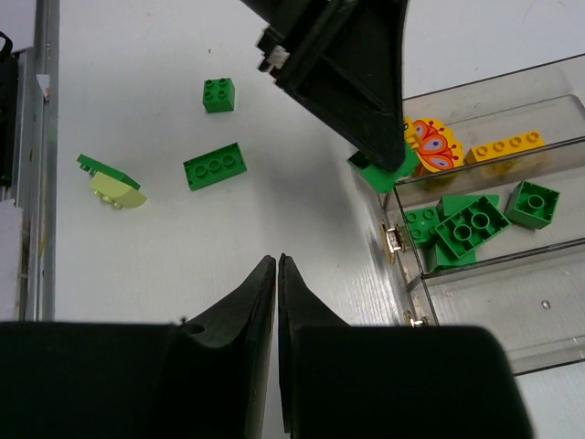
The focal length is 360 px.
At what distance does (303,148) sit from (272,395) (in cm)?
34.9

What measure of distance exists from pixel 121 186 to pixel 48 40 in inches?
12.22

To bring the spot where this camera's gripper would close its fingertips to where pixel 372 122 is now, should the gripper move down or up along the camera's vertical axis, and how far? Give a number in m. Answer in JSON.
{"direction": "up", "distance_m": 0.073}

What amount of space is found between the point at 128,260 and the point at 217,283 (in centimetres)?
10.2

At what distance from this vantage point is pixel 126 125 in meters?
0.432

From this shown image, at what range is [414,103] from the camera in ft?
1.074

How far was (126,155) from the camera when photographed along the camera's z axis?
16.44 inches

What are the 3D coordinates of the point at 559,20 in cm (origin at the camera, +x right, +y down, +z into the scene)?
(29.8, -22.8, 39.6)

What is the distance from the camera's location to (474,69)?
391 millimetres

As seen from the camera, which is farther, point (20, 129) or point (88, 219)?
point (20, 129)

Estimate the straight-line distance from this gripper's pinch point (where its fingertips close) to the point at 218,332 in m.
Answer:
0.077

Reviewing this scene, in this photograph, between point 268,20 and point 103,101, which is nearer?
point 268,20

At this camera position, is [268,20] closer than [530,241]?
Yes

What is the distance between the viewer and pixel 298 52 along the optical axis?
0.547 feet

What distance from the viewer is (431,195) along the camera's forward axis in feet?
1.088

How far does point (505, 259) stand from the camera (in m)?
0.264

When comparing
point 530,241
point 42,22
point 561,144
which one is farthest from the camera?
point 42,22

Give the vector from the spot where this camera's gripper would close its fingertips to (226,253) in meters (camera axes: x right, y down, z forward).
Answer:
(-0.061, 0.013, 0.212)

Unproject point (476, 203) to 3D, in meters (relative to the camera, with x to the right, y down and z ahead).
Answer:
(0.153, -0.018, 0.297)

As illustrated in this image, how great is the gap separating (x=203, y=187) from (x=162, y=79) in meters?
0.169

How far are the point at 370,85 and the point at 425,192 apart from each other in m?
0.165

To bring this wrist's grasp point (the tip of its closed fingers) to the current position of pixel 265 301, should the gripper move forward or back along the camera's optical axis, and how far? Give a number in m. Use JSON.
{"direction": "back", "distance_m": 0.051}

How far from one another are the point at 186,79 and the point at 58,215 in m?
0.221

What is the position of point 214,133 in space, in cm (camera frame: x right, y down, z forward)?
(-9.0, -10.4, 41.0)

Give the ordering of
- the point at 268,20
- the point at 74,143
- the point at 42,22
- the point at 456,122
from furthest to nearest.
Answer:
the point at 42,22
the point at 74,143
the point at 456,122
the point at 268,20

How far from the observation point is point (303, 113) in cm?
40.3

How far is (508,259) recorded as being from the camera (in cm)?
26.4
